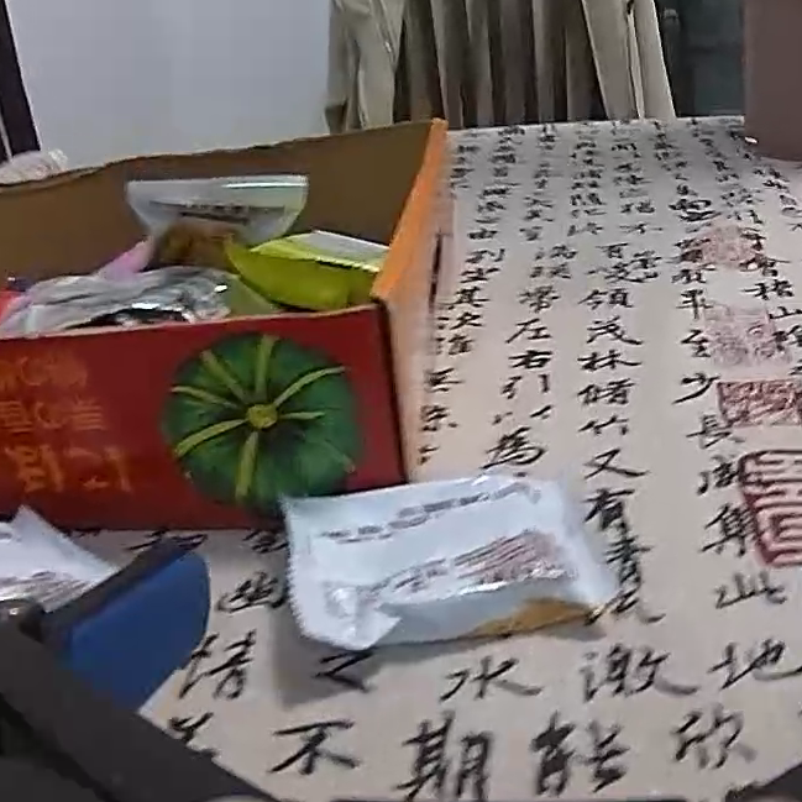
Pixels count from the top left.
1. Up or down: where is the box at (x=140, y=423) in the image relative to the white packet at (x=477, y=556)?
up
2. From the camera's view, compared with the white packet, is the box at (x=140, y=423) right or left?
left
